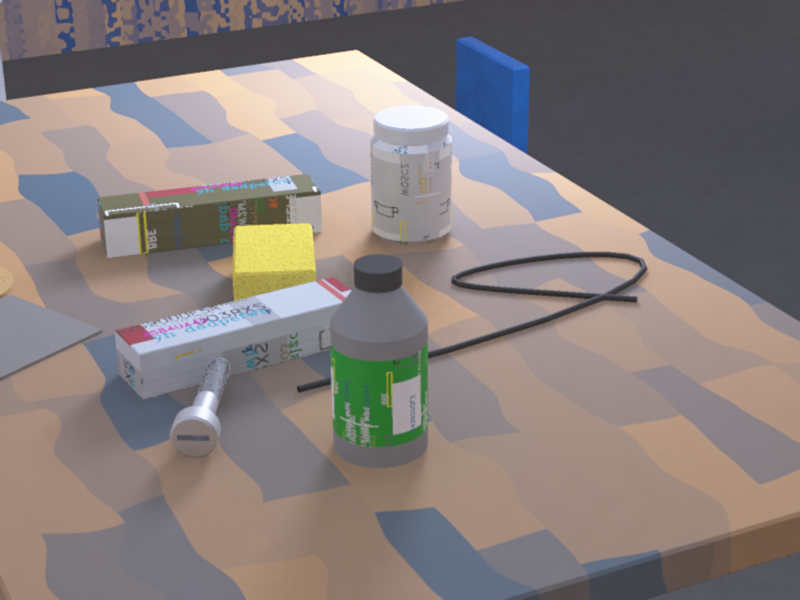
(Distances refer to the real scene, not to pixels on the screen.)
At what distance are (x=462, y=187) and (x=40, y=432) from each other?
528 millimetres

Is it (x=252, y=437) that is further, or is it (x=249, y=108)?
(x=249, y=108)

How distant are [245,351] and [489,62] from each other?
5.412 ft

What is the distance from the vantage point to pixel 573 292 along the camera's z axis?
1.262 meters

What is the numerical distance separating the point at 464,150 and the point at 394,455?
0.588 meters

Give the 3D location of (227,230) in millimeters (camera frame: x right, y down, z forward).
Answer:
(-142, -57, 1360)

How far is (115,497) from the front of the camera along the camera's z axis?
3.305ft

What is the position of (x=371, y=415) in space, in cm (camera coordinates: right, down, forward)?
(-1.8, 7.1, 102.1)

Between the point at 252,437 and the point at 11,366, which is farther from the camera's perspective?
the point at 11,366

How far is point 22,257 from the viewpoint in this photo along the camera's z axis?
1.344 metres

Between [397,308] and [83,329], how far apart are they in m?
0.312

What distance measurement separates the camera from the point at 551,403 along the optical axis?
1.111 meters

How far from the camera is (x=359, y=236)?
1.378 meters

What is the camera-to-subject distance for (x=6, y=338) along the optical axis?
3.944 ft

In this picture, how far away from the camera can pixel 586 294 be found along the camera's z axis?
1.259 metres

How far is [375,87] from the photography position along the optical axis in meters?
1.747

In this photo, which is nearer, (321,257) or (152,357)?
(152,357)

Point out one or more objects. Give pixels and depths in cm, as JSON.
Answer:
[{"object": "sponge", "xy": [272, 258], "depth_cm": 124.5}]
